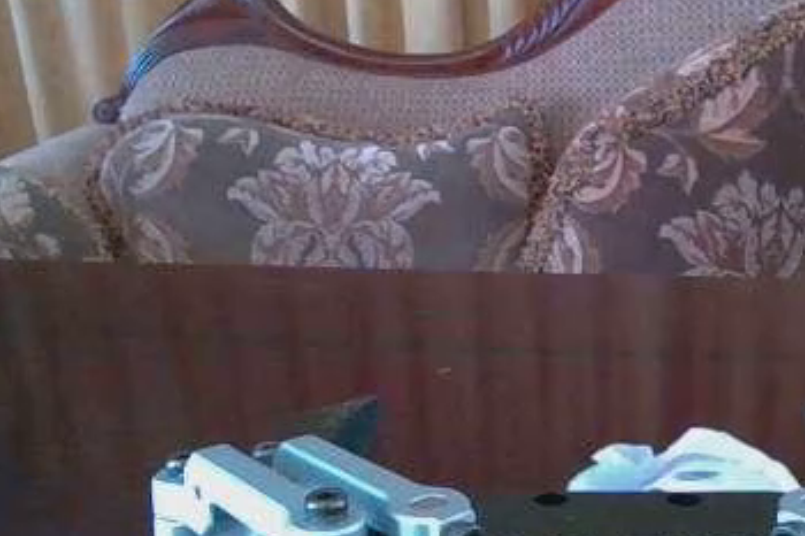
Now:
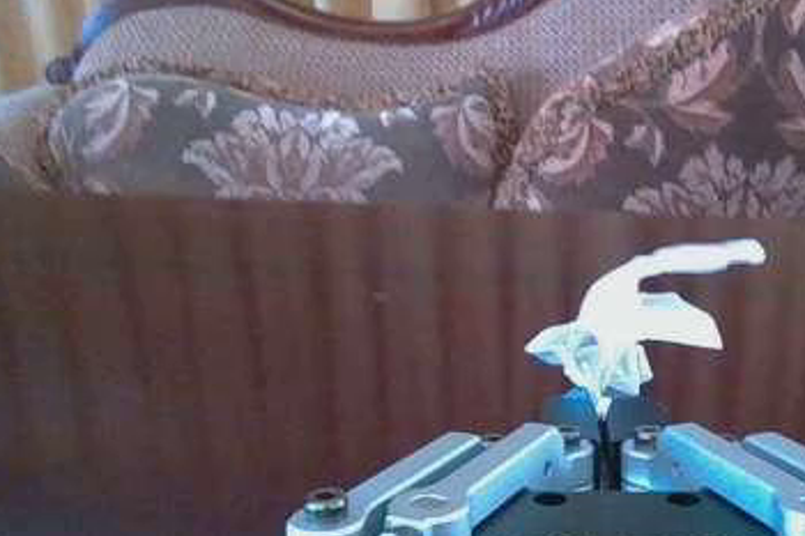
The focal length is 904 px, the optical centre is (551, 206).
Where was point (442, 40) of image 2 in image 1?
[476, 72]
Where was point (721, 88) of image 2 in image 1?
[752, 115]
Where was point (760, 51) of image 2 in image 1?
[790, 78]
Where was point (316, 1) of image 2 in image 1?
[351, 34]
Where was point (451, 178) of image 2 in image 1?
[488, 208]
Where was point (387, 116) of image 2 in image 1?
[424, 149]
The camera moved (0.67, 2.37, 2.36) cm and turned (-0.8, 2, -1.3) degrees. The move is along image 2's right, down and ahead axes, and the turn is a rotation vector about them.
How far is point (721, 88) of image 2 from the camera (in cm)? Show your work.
In image 1: (752, 115)
Lens distortion: small
Corrected for the turn = (752, 115) rotated by (0.8, -2, 1.3) degrees = (722, 107)
Parallax in y = 107 - 88 = 19 px
Pixels from centre = 107 - 206 = -99 px
Depth = (focal length * move down - pixels from centre * move ahead) / parallax = (904 * 2.37 - (-99) * 2.36) / 19 = (2142.48 - (-233.64)) / 19 = 2376.12 / 19 = 125.1 cm
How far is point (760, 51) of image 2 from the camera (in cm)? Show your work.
In image 1: (790, 78)
Lens distortion: small
Corrected for the turn = (790, 78) rotated by (0.8, -2, 1.3) degrees = (760, 71)
Parallax in y = 71 - 51 = 20 px
Pixels from centre = 71 - 206 = -135 px
Depth = (focal length * move down - pixels from centre * move ahead) / parallax = (904 * 2.37 - (-135) * 2.36) / 20 = (2142.48 - (-318.6)) / 20 = 2461.08 / 20 = 123.1 cm
